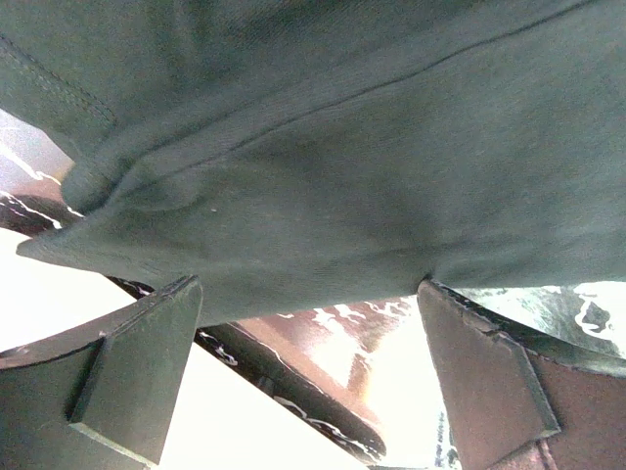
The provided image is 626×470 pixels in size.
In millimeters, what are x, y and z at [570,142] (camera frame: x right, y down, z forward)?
(69, -26, 101)

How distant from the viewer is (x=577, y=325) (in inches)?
5.83

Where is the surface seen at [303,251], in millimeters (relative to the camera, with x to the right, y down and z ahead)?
(-4, 5, 153)

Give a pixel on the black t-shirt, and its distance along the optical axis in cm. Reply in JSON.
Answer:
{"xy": [333, 157], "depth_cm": 11.6}

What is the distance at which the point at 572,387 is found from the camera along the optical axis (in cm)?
6.3

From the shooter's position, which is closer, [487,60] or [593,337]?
[487,60]

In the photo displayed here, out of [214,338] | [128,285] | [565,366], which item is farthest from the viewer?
[214,338]

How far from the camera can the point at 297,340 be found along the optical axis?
0.223 metres

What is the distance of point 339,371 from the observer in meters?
0.234

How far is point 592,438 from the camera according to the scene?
0.060 meters

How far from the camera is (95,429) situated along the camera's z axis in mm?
78

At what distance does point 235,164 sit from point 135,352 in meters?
0.060

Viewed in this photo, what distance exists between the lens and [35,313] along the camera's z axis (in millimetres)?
248

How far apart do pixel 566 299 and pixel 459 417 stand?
67 mm

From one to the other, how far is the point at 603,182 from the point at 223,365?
0.716 ft

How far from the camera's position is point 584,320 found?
146mm

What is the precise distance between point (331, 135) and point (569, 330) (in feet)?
0.410

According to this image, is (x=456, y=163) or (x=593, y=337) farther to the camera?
(x=593, y=337)
